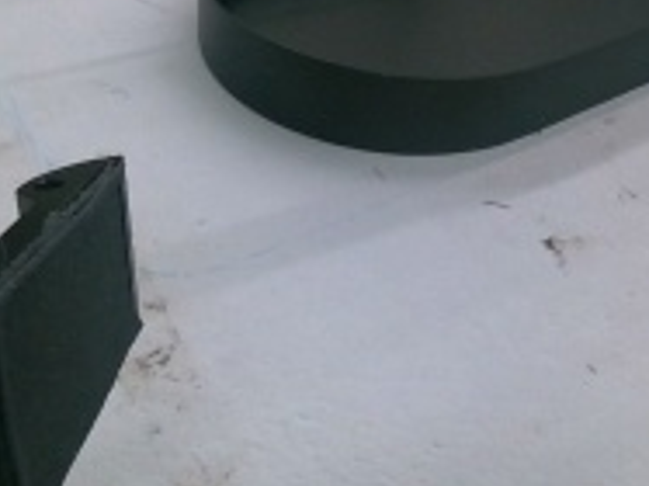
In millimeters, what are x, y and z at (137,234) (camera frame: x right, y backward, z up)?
(-53, -216, 3)

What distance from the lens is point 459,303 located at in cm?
20.5

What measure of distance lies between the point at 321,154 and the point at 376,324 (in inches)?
2.81

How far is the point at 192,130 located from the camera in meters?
0.251

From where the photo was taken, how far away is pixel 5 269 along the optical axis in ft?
0.247

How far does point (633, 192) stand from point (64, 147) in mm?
184

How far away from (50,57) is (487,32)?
174 millimetres

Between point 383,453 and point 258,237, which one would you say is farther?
point 258,237

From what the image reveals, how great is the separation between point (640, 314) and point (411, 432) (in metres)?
0.077

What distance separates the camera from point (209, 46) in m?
0.268

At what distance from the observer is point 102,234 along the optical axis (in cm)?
9.3

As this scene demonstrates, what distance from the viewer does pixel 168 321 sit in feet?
0.640

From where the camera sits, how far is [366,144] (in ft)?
0.809

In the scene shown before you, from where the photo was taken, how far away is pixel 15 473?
0.247 ft

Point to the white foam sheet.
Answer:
(386, 470)

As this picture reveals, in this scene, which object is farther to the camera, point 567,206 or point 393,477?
point 567,206

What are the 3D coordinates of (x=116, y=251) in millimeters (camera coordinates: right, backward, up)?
(-27, -98, -1)

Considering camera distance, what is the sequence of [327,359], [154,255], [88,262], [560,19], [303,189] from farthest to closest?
[560,19], [303,189], [154,255], [327,359], [88,262]
